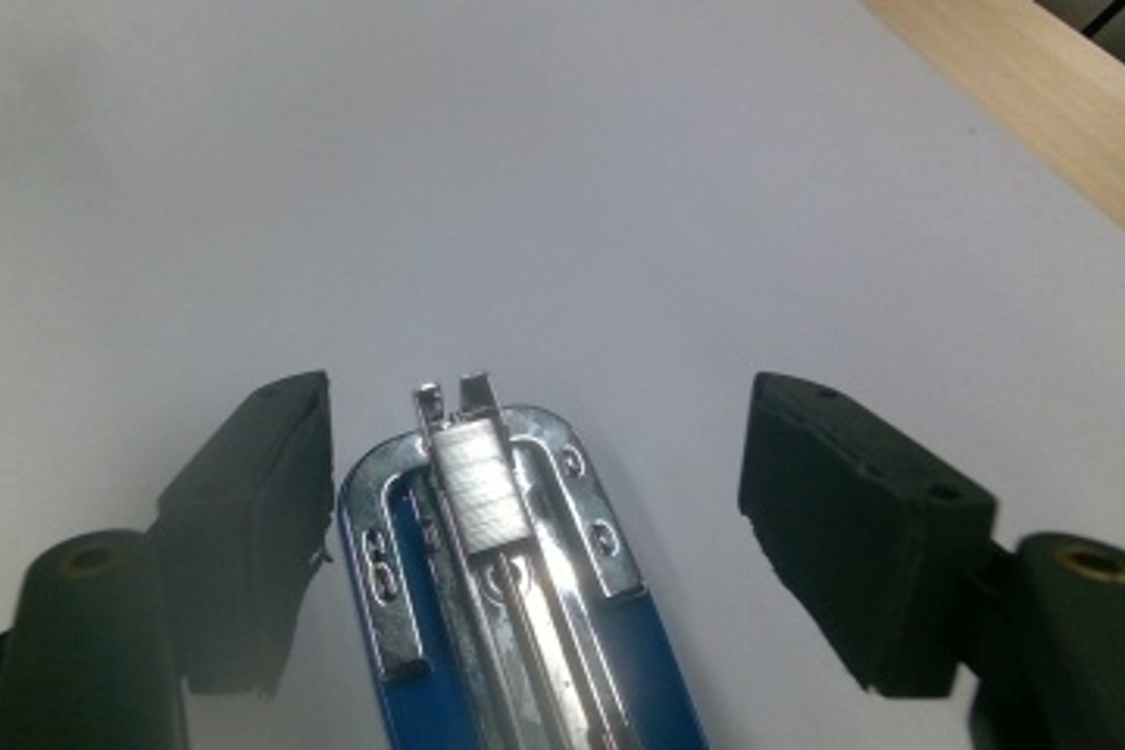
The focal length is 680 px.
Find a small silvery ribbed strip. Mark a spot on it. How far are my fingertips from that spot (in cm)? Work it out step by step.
Where the fingertips would meet: pixel (530, 413), depth ~ 11.2 cm
Small silvery ribbed strip: pixel (470, 467), depth ~ 12.3 cm
Ahead = object depth - fingertip depth = 12.3 - 11.2 = 1.1 cm
Right of the fingertips ~ -1.0 cm
Down from the fingertips ~ 1.0 cm
Total distance = sqrt(ahead**2 + right**2 + down**2) = sqrt(1.1**2 + (-1.0)**2 + 1.0**2) = 1.8 cm
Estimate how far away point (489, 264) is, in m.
0.194
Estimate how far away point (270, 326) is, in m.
0.183
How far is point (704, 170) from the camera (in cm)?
21.1
